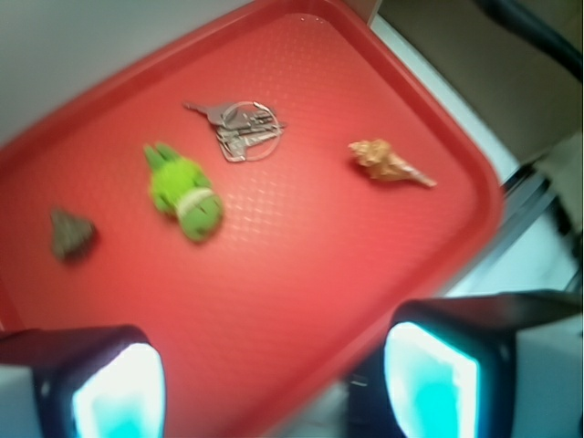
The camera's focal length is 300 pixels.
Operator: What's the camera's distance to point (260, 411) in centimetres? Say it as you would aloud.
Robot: twenty-one centimetres
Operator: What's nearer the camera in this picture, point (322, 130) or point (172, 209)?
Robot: point (172, 209)
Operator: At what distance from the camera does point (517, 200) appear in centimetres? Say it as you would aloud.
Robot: twenty-six centimetres
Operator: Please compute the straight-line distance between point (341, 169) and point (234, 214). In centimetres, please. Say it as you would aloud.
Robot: ten centimetres
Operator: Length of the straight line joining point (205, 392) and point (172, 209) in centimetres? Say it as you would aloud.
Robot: thirteen centimetres
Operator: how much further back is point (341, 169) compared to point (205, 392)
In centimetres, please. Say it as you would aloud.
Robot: four centimetres
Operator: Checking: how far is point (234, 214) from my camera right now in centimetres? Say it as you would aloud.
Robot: twenty-four centimetres
